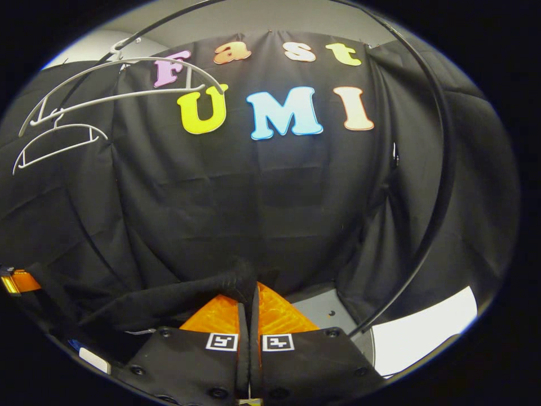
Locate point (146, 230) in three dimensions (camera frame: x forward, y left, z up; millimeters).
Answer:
(872, 726, -181)

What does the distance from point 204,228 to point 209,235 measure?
6.0cm

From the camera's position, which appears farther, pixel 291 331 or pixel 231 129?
pixel 231 129

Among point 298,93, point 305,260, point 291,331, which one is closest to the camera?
point 291,331

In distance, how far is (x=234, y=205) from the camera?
911mm

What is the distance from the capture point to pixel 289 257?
0.97 meters

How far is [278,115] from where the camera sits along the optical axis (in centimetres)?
76.8

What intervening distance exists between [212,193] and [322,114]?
2.336 feet

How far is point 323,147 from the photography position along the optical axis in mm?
800

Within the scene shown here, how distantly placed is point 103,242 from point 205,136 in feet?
3.21

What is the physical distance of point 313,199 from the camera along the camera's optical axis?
876mm

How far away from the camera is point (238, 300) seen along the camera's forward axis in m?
0.10

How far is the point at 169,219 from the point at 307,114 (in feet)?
3.12

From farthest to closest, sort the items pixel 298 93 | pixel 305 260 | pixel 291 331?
1. pixel 305 260
2. pixel 298 93
3. pixel 291 331

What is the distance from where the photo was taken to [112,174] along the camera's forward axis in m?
0.76

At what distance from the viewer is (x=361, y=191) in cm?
86.4

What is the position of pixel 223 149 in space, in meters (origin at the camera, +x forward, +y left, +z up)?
(0.841, 0.228, 0.305)

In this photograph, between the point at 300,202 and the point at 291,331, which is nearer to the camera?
the point at 291,331

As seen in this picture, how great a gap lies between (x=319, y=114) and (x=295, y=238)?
717mm

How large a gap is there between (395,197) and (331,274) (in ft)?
2.15

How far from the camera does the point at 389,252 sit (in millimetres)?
803

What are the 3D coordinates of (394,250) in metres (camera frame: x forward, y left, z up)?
(0.784, -0.680, -0.277)
